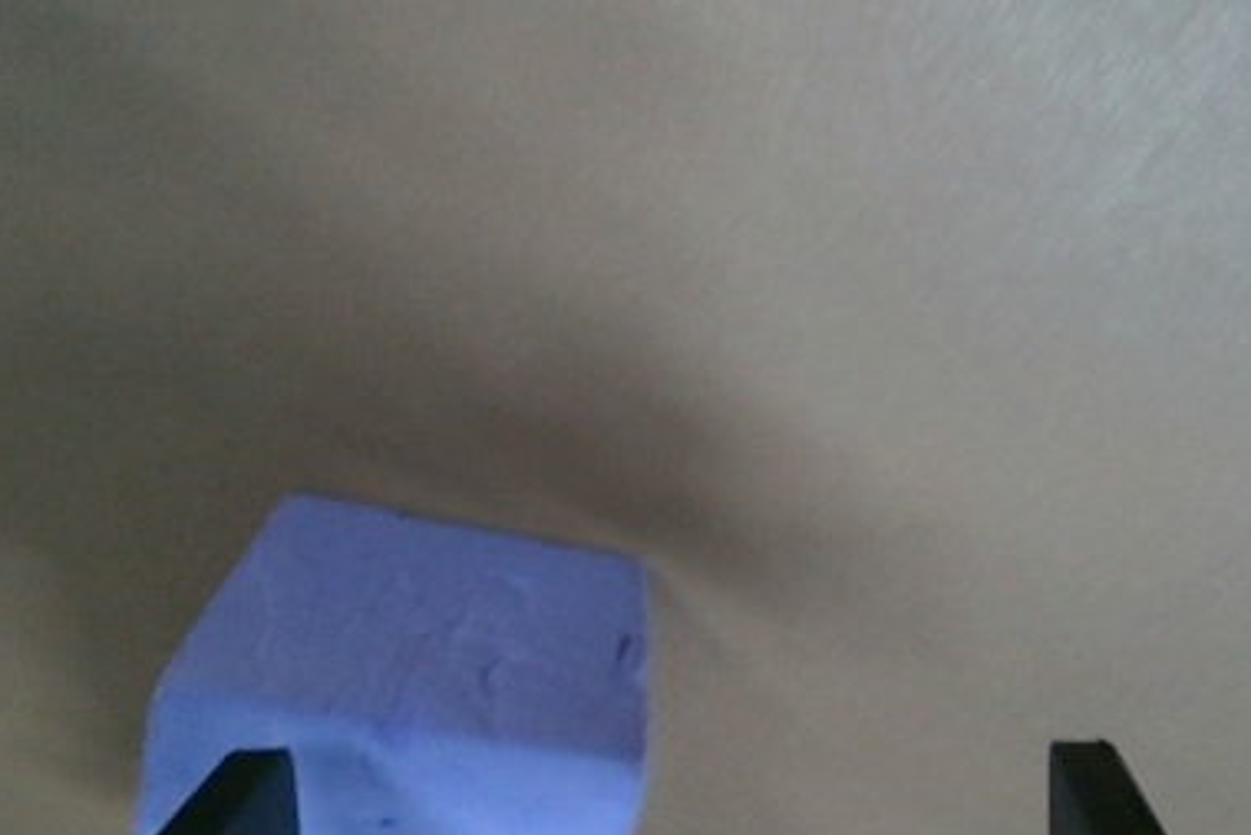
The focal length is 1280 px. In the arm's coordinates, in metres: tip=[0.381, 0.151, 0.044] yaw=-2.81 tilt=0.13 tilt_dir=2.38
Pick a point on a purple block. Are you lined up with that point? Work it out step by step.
Purple block: at (447, 684)
Going straight down, the gripper lands at: (673, 584)
Offset right in the picture ≈ -0.029 m
Offset up in the picture ≈ 0.012 m, ignoring height (the point only appears below the landing spot because of the viewpoint)
Picture right, in the arm's axes = (cos(yaw), sin(yaw)) = (cos(-2.81), sin(-2.81)) = (-0.946, -0.326)
Picture up, in the arm's axes = (-sin(yaw), cos(yaw)) = (0.326, -0.946)
Move = offset right * picture right + offset up * picture up = -0.029 * (-0.946, -0.326) + 0.012 * (0.326, -0.946) = (0.031, -0.002) m
New position = tip + move = (0.381, 0.151) + (0.031, -0.002) = (0.412, 0.149) m
Distance to move = sqrt(0.031^2 + (-0.002)^2) = 0.031 m
Lined up (within 0.02 m)? 0.031 >= 0.02, so no
